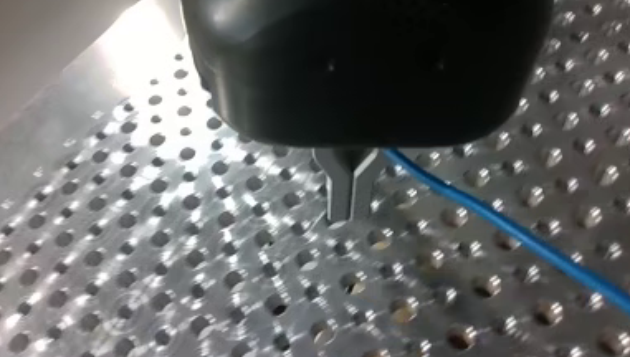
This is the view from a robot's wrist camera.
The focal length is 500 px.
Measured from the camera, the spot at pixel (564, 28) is 23.3 centimetres away.
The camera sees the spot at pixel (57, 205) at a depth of 22.8 centimetres.
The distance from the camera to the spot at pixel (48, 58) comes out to 30.8 centimetres.
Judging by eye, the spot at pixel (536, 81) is 21.8 centimetres from the camera.
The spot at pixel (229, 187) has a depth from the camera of 21.7 centimetres.
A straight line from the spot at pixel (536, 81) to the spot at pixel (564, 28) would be 3.6 centimetres long.
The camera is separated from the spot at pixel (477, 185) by 19.4 centimetres.
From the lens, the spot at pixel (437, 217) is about 19.0 centimetres away.
